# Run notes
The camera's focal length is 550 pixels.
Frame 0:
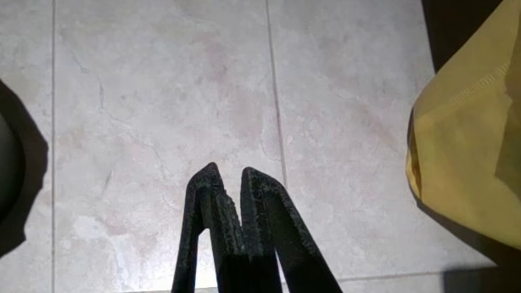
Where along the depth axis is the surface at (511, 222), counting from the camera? approximately 609 mm
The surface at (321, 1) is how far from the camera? approximately 810 mm
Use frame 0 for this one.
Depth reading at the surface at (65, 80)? approximately 749 mm
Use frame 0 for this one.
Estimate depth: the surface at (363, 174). approximately 734 mm
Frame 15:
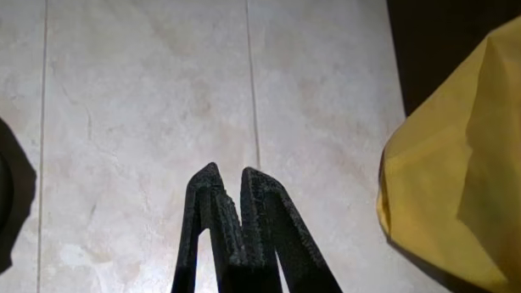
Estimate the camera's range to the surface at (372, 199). approximately 778 mm
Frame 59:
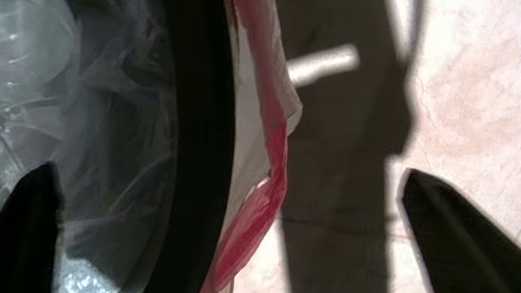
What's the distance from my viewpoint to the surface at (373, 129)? approximately 442 mm
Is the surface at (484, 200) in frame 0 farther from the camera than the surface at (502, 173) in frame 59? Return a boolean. true
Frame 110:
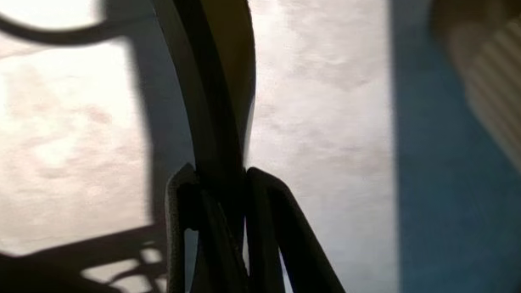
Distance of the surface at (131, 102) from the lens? approximately 553 mm
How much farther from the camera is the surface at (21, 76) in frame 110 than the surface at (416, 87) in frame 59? 87 mm
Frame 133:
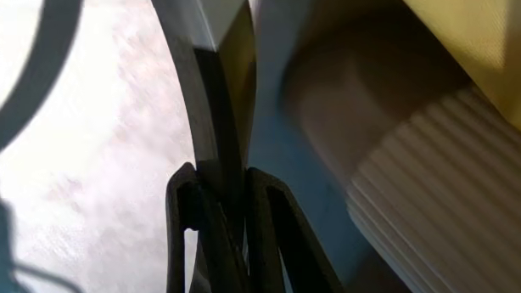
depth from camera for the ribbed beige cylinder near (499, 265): approximately 287 mm
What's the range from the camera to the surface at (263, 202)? approximately 132 mm
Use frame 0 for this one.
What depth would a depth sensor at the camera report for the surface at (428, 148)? approximately 697 mm
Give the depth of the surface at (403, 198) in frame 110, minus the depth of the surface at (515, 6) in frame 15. -221 mm
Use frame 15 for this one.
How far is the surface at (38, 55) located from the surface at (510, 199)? approximately 649 mm
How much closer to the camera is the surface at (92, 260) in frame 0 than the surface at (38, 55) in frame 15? 127 mm
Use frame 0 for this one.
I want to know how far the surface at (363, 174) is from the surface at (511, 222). approximately 187 mm
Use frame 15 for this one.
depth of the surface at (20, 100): approximately 773 mm
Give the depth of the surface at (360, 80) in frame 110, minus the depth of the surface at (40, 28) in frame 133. 284 mm
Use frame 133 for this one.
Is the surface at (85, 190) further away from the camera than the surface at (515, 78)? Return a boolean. true
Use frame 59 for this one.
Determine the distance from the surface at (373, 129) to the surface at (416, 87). approximately 43 mm
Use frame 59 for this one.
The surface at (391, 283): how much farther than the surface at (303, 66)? approximately 106 mm
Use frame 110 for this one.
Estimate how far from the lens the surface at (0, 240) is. approximately 634 mm
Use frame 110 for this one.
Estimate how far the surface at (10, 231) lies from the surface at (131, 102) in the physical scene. approximately 238 mm
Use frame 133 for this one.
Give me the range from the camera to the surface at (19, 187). approximately 358 mm
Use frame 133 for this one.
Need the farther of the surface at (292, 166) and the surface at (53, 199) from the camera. the surface at (292, 166)
